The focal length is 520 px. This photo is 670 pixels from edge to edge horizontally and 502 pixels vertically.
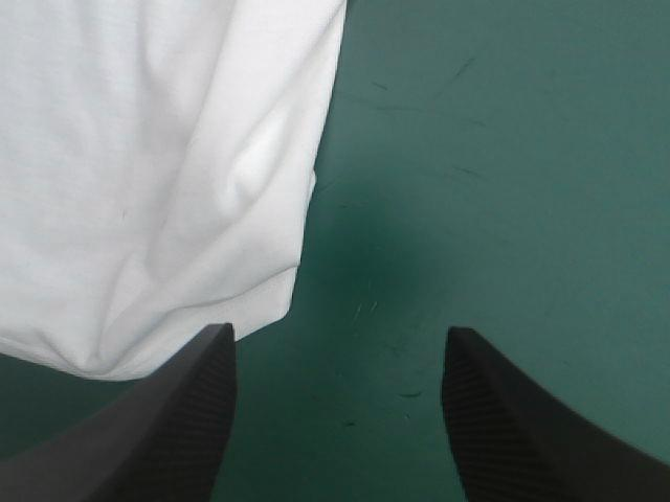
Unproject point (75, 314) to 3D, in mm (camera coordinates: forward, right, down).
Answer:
(231, -114, 39)

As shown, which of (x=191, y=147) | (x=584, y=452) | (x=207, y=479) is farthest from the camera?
(x=191, y=147)

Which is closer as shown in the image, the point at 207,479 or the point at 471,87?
the point at 207,479

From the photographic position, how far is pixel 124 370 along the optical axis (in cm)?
22.2

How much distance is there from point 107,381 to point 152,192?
0.090 meters

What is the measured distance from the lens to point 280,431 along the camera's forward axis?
0.792ft

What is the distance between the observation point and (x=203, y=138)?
0.690ft

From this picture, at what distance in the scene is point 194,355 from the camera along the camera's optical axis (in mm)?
101

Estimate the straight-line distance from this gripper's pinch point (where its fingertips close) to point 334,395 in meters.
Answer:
0.126

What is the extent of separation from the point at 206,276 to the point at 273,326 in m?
0.043

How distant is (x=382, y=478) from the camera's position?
242 millimetres

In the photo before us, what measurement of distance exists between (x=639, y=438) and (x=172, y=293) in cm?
21.8

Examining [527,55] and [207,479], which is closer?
[207,479]

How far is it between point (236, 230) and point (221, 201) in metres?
0.016

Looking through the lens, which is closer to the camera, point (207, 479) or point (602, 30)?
point (207, 479)

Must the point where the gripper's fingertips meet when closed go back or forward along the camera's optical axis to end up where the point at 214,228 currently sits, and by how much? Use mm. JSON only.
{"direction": "forward", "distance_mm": 95}

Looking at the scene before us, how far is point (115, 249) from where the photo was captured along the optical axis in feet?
0.767

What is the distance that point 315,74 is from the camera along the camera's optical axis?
0.222m

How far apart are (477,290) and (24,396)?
0.214 m

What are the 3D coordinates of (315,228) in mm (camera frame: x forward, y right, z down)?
(233, -8, 1)

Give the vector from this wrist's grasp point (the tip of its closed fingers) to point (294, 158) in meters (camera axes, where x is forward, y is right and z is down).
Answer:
(0.089, -0.017, -0.060)

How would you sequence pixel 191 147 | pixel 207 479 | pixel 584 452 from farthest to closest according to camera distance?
pixel 191 147 → pixel 207 479 → pixel 584 452

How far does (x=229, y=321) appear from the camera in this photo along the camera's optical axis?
23.6 cm

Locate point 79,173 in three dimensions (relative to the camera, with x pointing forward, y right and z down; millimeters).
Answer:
(231, -113, -24)

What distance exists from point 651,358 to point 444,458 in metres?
0.104

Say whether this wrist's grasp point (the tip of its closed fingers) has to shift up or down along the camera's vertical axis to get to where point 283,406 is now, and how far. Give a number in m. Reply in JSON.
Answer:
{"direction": "down", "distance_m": 0.051}

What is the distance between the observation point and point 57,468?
0.065 meters
